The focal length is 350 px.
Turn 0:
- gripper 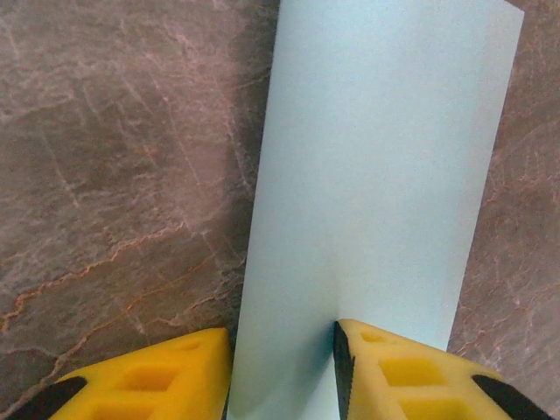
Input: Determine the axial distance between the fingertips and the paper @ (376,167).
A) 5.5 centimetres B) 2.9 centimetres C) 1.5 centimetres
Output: B
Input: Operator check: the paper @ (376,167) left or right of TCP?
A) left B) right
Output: B
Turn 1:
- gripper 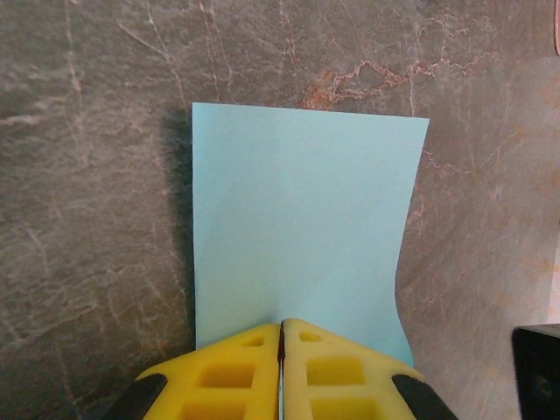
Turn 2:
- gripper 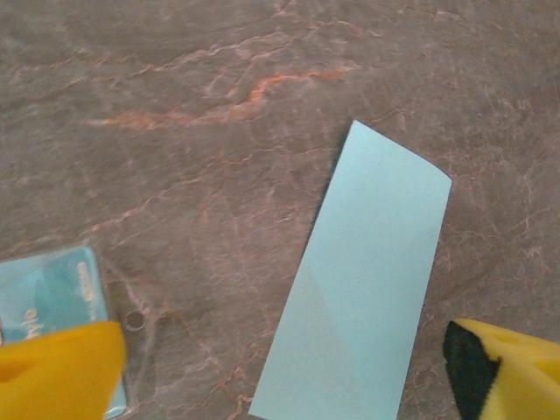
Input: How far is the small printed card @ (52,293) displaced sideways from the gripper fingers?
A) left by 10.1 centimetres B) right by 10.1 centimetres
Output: A
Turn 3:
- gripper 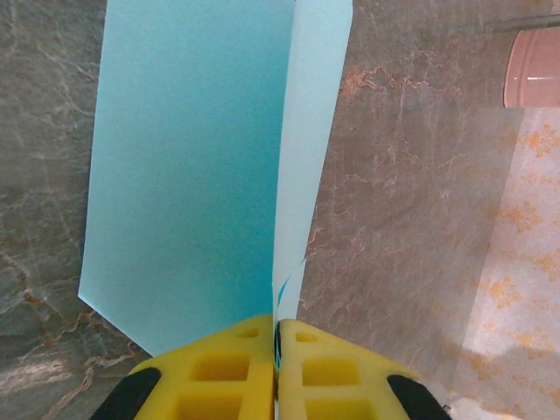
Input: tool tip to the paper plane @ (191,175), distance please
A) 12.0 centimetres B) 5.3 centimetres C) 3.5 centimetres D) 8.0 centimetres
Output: B
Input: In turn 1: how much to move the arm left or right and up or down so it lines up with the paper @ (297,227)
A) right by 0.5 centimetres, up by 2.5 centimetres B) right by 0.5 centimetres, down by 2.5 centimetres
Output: A
